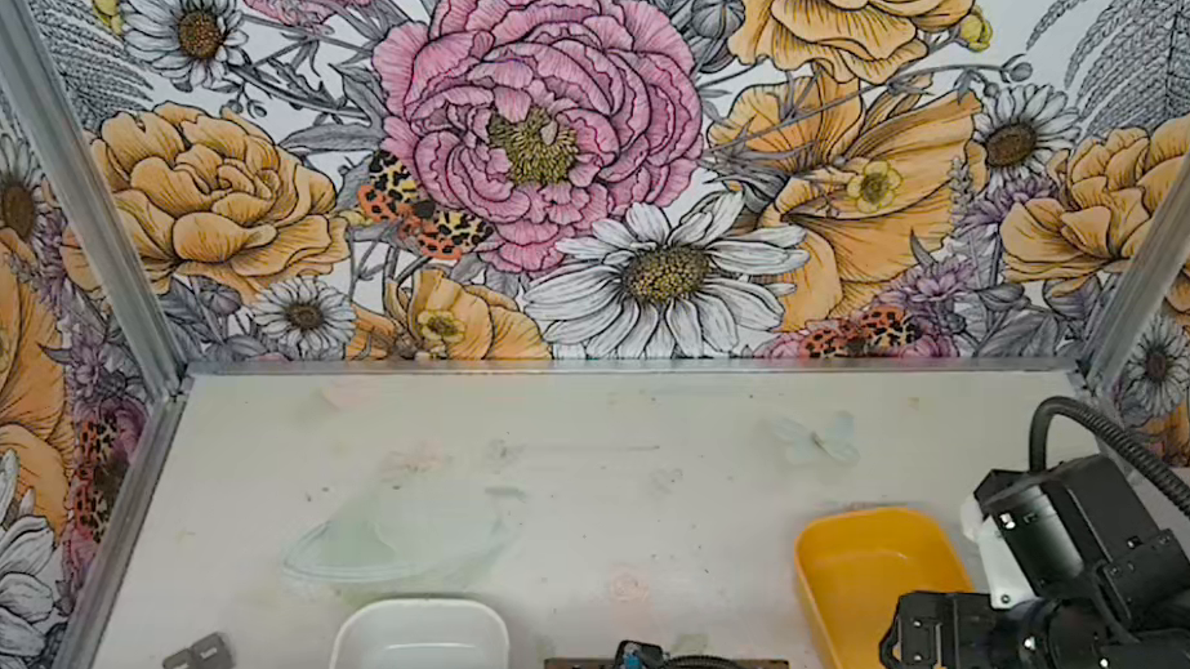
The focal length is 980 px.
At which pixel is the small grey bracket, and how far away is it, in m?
(210, 656), 0.960 m
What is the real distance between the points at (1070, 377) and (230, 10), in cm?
107.1
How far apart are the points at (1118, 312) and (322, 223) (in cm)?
96.7
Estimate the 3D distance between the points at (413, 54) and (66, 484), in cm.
58.5
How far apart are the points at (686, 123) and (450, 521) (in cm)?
50.2
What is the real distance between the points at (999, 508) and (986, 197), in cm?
68.8
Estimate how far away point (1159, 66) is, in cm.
99.2
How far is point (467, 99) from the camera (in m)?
1.017
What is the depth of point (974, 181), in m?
1.093
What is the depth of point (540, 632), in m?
1.012
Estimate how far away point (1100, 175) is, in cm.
109.3
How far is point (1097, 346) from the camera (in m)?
1.256
